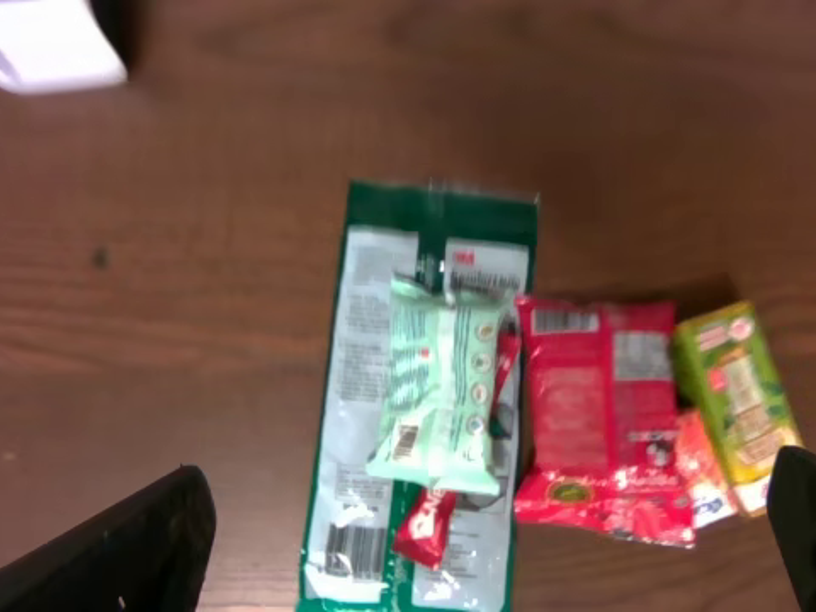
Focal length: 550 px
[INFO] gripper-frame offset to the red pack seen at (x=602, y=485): right: 3.0 inches, down: 6.9 inches and forward: 7.6 inches
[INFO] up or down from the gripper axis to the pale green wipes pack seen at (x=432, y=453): down
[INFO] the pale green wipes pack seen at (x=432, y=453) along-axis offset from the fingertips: 7.9 inches
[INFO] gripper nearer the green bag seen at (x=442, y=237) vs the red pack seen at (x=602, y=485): the red pack
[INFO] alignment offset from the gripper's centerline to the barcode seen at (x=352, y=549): left: 3.2 inches and down: 8.5 inches
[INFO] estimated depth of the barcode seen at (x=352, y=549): 13.8 inches
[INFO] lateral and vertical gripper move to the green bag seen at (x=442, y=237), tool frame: left: 1.1 inches and down: 2.0 inches
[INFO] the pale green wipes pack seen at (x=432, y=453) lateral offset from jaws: left: 1.1 inches
